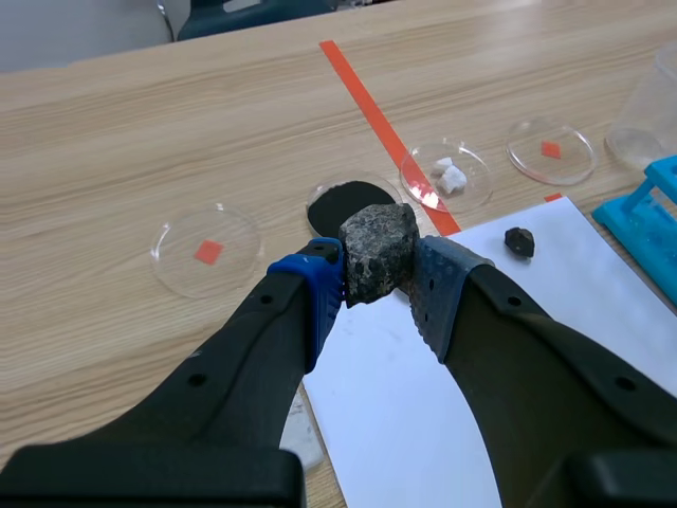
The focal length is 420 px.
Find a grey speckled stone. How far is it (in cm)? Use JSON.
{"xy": [379, 237], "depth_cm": 13.9}
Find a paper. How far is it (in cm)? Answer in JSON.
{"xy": [400, 433], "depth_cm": 28.4}
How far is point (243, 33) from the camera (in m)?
0.537
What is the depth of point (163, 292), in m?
0.335
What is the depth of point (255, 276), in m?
0.345
